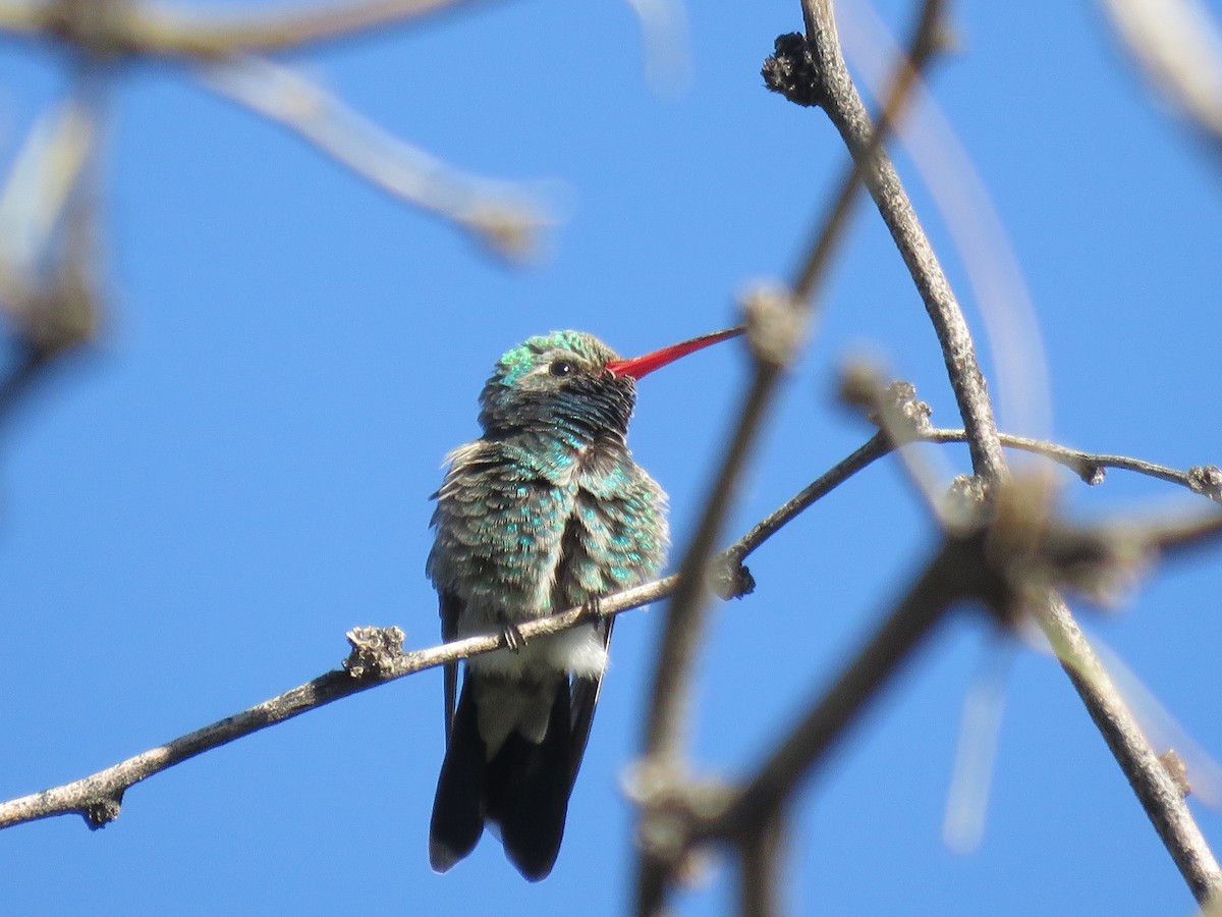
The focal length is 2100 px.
> From this photo, how wide is the hummingbird?
About 1.2 in
> How far does the camera sit from the hummingbird?
About 11.0 in
